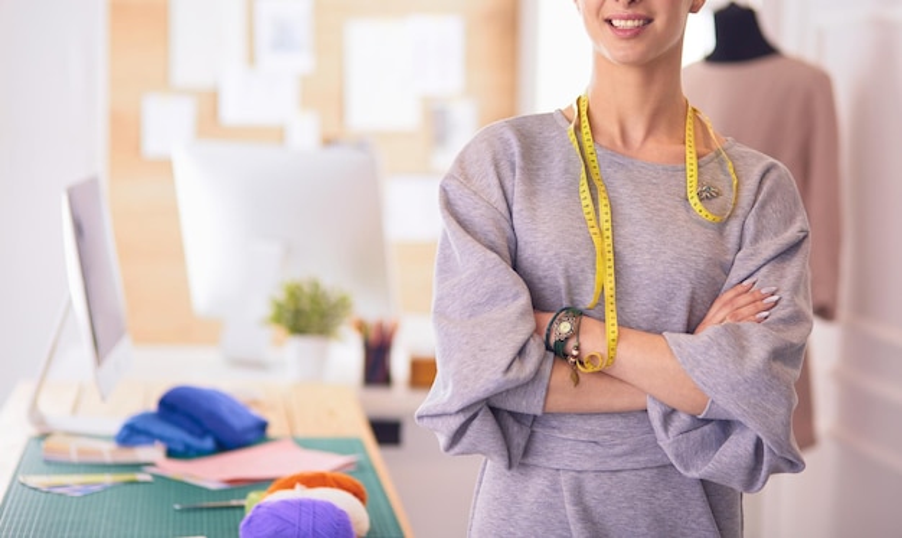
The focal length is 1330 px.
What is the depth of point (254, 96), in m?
5.246
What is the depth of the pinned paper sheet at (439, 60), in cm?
546.1
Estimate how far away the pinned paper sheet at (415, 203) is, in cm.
545.7
